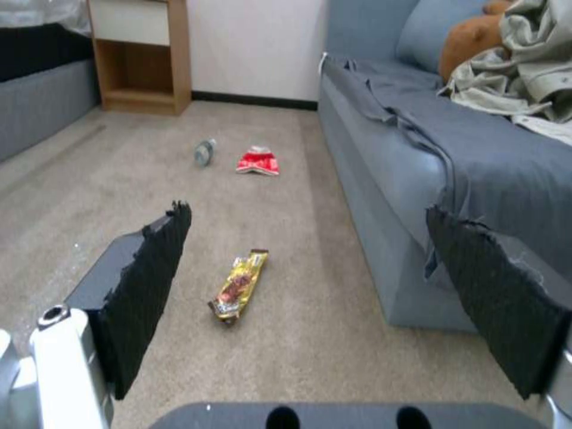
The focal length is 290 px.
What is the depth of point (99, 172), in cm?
105.8
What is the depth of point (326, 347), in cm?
59.9
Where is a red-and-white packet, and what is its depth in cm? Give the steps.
Position in the image: (259, 159)
Edge pixels: (241, 158), (277, 162)
Size in the image = √((277 - 241)² + (162 - 158)²) = 36 px
True size ≈ 14.8 cm
Depth = focal length × true size / size in the image = 290 × 14.8 / 36 = 119.2 cm
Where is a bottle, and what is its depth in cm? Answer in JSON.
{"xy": [205, 149], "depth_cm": 115.7}
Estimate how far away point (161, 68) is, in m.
1.784
